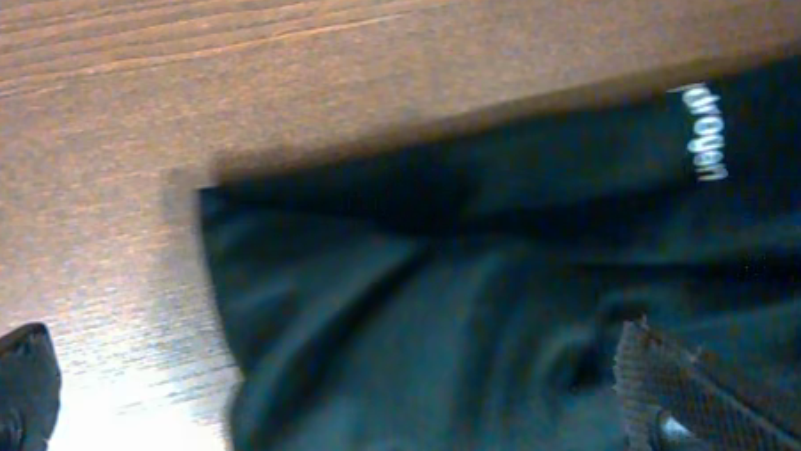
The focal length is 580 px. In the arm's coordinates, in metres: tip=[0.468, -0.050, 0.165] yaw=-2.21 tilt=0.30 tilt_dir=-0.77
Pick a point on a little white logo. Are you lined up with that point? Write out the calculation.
Little white logo: pixel (709, 134)
Going straight down, the gripper lands at: (323, 162)
Error right in the picture ~ 0.177 m
Error up in the picture ~ 0.017 m
Picture right, in the arm's axes = (cos(yaw), sin(yaw)) = (cos(-2.21), sin(-2.21)) = (-0.597, -0.803)
Picture up, in the arm's axes = (-sin(yaw), cos(yaw)) = (0.803, -0.597)
Move = error right * picture right + error up * picture up = 0.177 * (-0.597, -0.803) + 0.017 * (0.803, -0.597) = (-0.092, -0.152) m
Target = tip + move = (0.468, -0.050) + (-0.092, -0.152) = (0.376, -0.202) m
Length of the move = sqrt((-0.092)**2 + (-0.152)**2) = 0.178 m
Lined up (within 0.02 m)? 0.178 >= 0.02, so no
